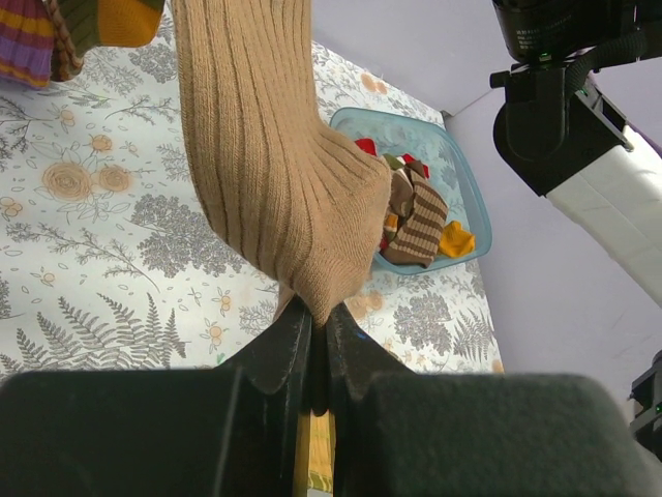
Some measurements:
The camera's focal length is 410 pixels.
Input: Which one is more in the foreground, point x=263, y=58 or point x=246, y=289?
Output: point x=263, y=58
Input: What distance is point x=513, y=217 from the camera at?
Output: ~825 mm
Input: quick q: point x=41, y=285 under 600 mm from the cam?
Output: yes
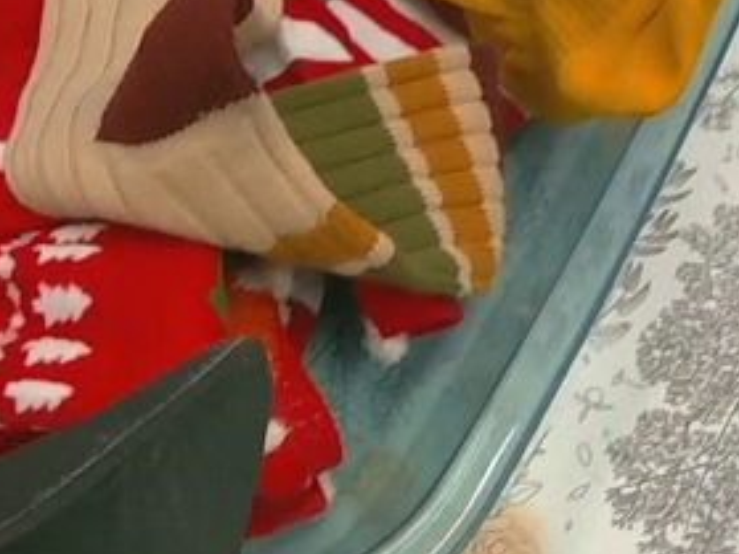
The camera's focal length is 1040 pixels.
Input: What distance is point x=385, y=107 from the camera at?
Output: ~294 mm
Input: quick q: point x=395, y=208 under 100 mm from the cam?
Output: no
